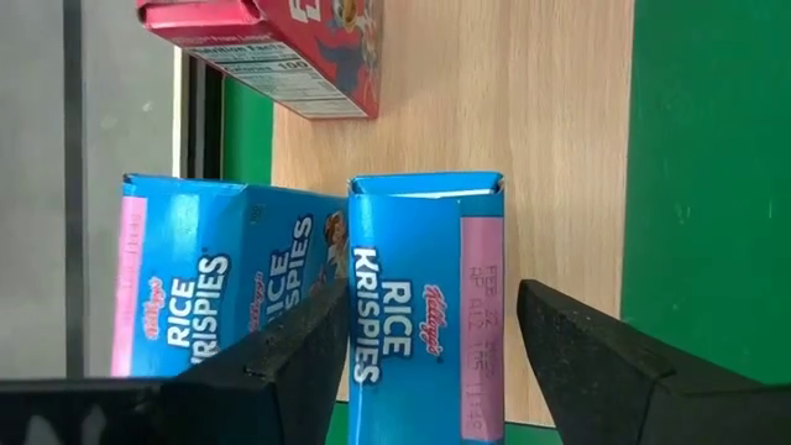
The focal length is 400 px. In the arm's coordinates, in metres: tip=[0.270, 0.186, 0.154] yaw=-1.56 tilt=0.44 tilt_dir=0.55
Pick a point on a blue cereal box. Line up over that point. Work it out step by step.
Blue cereal box: at (427, 215)
Where the gripper would land: (436, 296)
Gap right in the picture: about 0.000 m
Gap up in the picture: about 0.022 m
Picture right, in the arm's axes = (cos(yaw), sin(yaw)) = (cos(-1.56), sin(-1.56)) = (0.011, -1.000)
Picture up, in the arm's axes = (-sin(yaw), cos(yaw)) = (1.000, 0.011)
Move = gap right * picture right + gap up * picture up = 0.000 * (0.011, -1.000) + 0.022 * (1.000, 0.011) = (0.022, 0.000) m
New position = tip + move = (0.270, 0.186) + (0.022, 0.000) = (0.292, 0.186) m
Length of the move = sqrt(0.022^2 + 0.000^2) = 0.022 m
Lined up already (within 0.02 m)? 0.022 >= 0.02, so no
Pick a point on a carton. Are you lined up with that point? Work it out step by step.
Carton: at (294, 47)
Where the gripper would land: (436, 296)
Gap right in the picture: about -0.046 m
Gap up in the picture: about 0.078 m
Picture right, in the arm's axes = (cos(yaw), sin(yaw)) = (cos(-1.56), sin(-1.56)) = (0.011, -1.000)
Picture up, in the arm's axes = (-sin(yaw), cos(yaw)) = (1.000, 0.011)
Move = gap right * picture right + gap up * picture up = -0.046 * (0.011, -1.000) + 0.078 * (1.000, 0.011) = (0.077, 0.047) m
New position = tip + move = (0.270, 0.186) + (0.077, 0.047) = (0.347, 0.233) m
Length of the move = sqrt(0.077^2 + 0.047^2) = 0.090 m
Lined up (within 0.02 m)? 0.090 >= 0.02, so no
